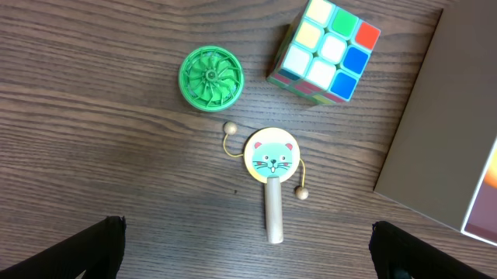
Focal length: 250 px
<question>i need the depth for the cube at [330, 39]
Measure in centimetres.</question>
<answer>Approx. 17.3 cm.</answer>
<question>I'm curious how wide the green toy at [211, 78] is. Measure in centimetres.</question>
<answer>Approx. 5.1 cm.</answer>
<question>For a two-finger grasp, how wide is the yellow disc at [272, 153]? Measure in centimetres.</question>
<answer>Approx. 4.9 cm.</answer>
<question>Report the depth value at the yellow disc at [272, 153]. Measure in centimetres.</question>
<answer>Approx. 22.3 cm.</answer>
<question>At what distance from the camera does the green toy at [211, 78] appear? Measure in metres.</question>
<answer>Approx. 0.197 m.</answer>
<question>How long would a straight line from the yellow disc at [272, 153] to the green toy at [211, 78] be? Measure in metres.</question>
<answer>Approx. 0.082 m.</answer>
